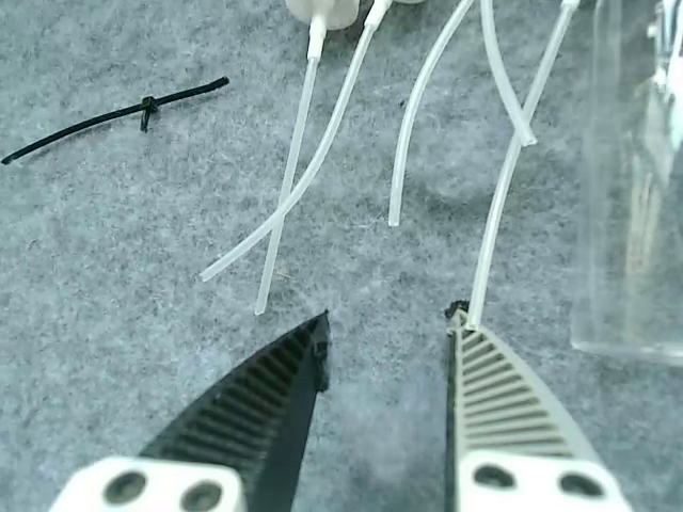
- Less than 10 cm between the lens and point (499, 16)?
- no
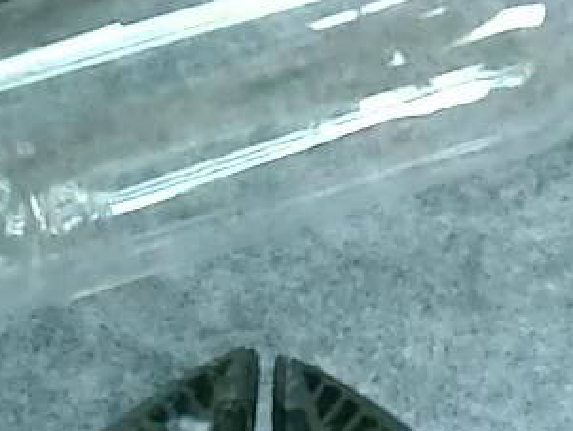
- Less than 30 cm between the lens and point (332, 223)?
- yes
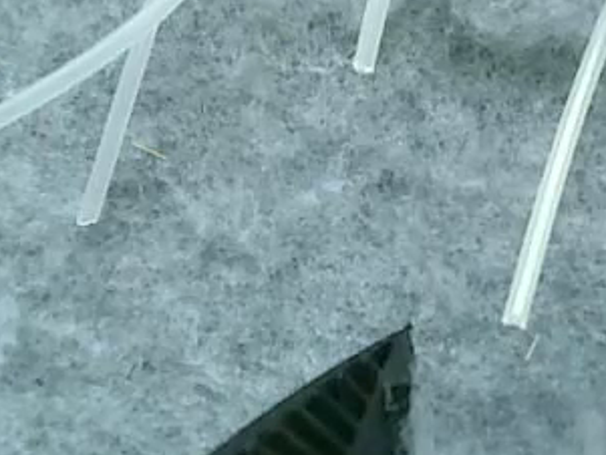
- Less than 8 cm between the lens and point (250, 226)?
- no
